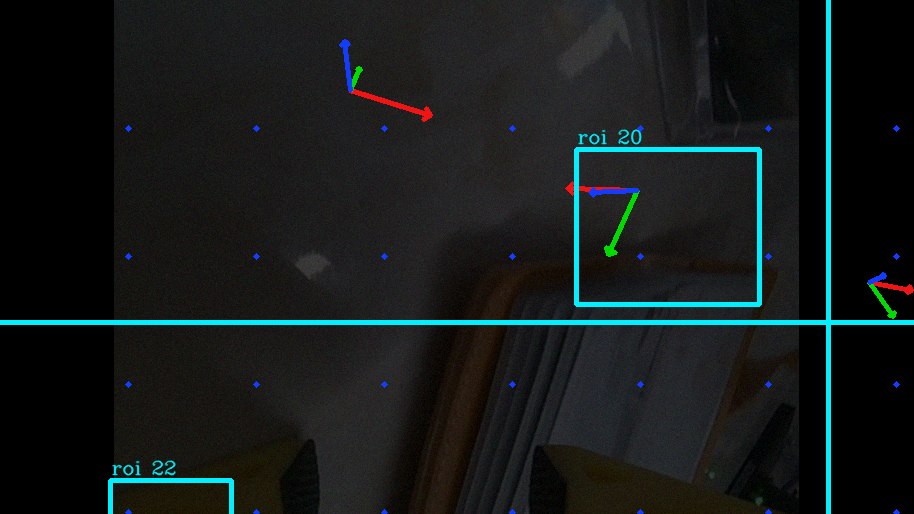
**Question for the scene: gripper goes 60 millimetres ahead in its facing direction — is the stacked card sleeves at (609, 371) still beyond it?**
No.

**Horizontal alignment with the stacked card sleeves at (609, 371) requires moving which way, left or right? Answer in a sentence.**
Relative to my fingers, the stacked card sleeves at (609, 371) is on my right.

